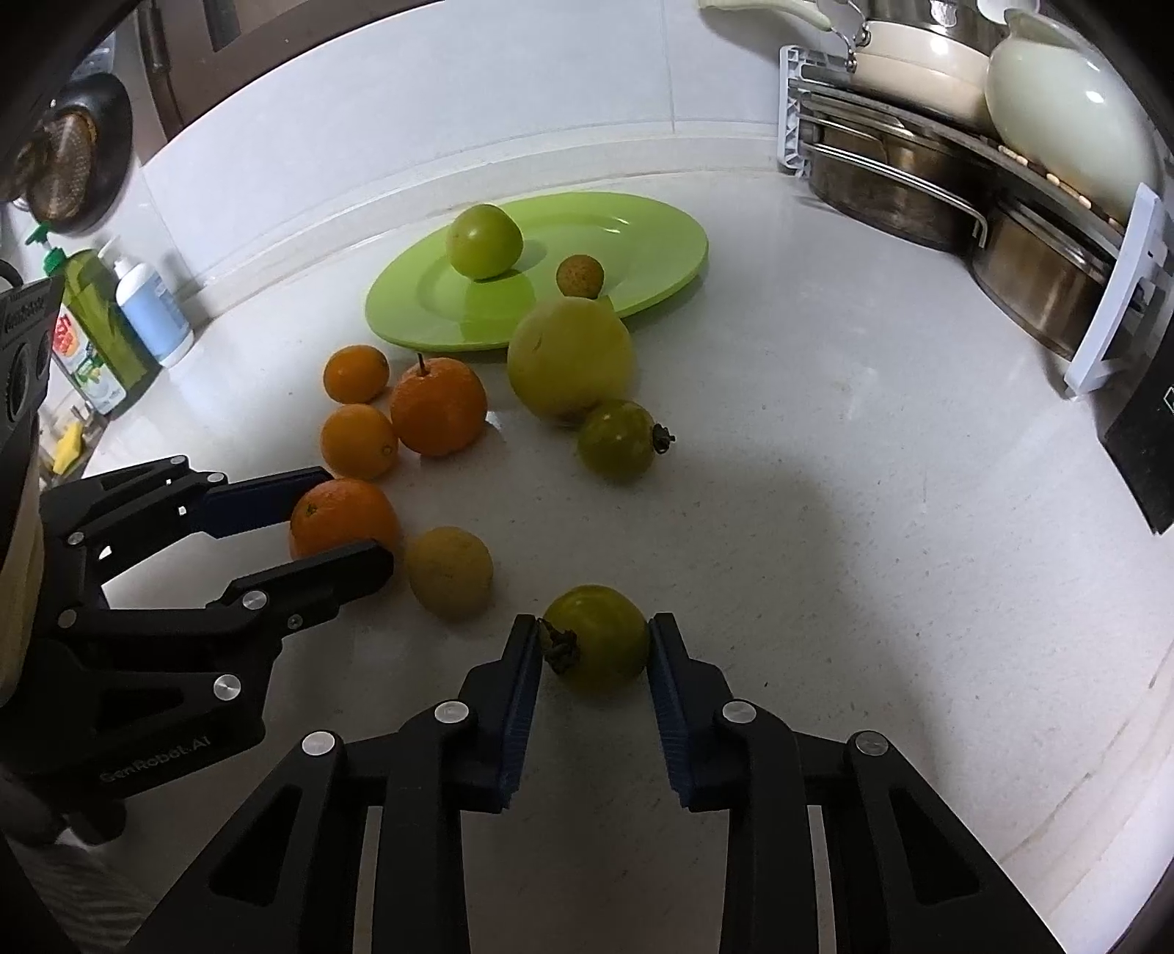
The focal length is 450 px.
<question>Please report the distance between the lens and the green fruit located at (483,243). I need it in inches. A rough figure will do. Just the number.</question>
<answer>9</answer>
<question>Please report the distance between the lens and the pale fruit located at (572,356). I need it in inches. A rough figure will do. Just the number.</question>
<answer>6</answer>
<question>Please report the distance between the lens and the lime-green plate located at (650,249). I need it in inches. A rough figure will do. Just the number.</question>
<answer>10</answer>
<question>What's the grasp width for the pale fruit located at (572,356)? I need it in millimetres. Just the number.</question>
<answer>47</answer>
